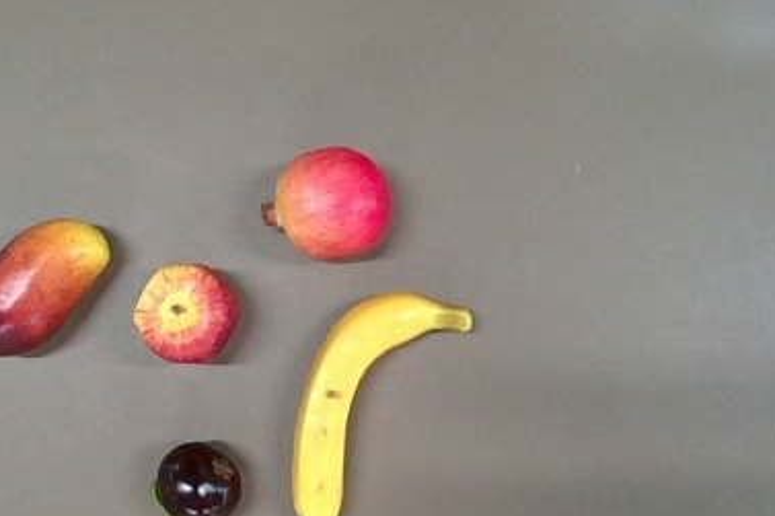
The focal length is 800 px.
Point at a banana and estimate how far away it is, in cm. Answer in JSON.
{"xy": [387, 321], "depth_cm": 54.6}
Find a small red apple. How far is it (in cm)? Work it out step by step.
Pixel: (186, 311)
Edges: (162, 357), (212, 269)
Size in pixels = √((212 − 162)² + (357 − 269)²) = 101 px
True size ≈ 6.7 cm
Distance = focal length × true size ÷ size in pixels = 800 × 6.7 ÷ 101 = 53.1 cm
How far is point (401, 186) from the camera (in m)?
0.578
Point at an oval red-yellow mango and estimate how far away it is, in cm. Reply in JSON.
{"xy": [31, 286], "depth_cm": 54.1}
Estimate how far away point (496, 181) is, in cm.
57.3
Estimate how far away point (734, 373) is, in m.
0.566
